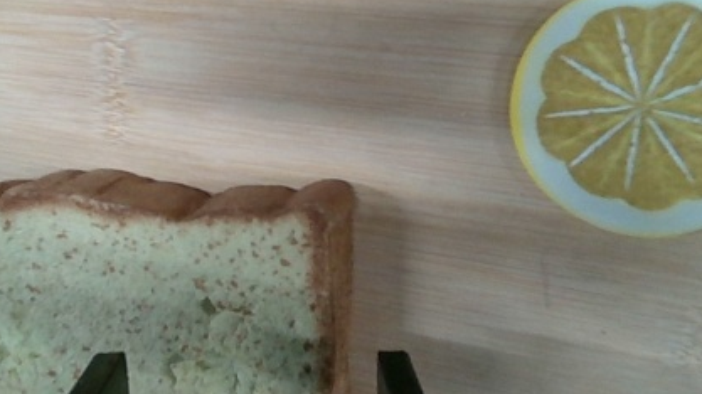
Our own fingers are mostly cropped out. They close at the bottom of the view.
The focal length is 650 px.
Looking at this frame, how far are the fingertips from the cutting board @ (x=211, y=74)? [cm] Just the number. 8.0
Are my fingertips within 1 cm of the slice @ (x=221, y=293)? no
